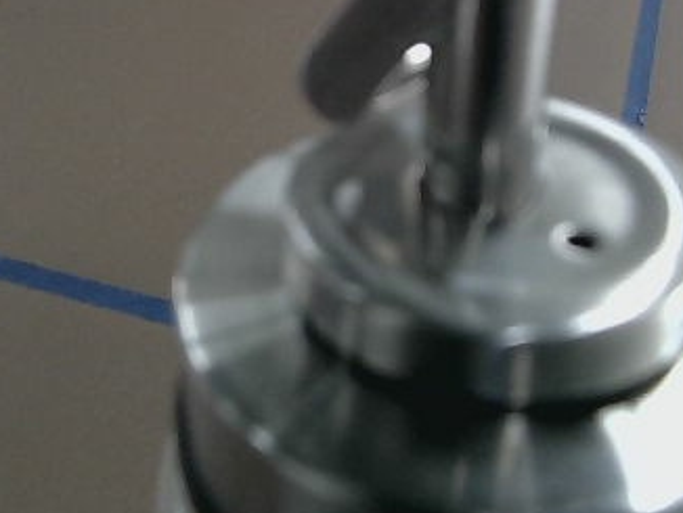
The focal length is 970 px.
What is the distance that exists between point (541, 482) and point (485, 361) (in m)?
0.015

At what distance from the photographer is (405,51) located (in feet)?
0.416

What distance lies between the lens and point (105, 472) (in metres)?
0.272

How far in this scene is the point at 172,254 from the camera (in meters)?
0.338

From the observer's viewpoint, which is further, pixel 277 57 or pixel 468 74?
pixel 277 57

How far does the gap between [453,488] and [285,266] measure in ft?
0.127

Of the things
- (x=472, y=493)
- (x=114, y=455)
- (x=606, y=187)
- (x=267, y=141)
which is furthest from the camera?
(x=267, y=141)

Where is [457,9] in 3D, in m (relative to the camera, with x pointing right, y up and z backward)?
(0.015, 0.031, -0.120)

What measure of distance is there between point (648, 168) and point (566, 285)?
2.9 centimetres

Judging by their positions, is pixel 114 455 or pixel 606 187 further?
pixel 114 455

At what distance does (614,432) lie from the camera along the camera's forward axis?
121 millimetres

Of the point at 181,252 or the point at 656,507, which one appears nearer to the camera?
the point at 656,507

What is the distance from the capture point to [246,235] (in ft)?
0.473

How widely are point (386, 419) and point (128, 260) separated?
22.7cm

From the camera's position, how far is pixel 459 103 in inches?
4.97

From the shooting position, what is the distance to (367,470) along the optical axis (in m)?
0.118

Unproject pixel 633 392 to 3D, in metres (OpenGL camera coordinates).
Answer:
(0.037, -0.017, -0.123)

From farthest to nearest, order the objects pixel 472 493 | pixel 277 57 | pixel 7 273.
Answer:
1. pixel 277 57
2. pixel 7 273
3. pixel 472 493

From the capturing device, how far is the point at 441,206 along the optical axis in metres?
0.133

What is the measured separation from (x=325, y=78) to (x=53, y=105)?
290 mm

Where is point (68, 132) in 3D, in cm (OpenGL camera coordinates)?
(-10.9, 5.0, -38.6)

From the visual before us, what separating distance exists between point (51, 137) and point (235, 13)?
4.91 inches

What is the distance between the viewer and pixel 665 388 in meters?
0.125
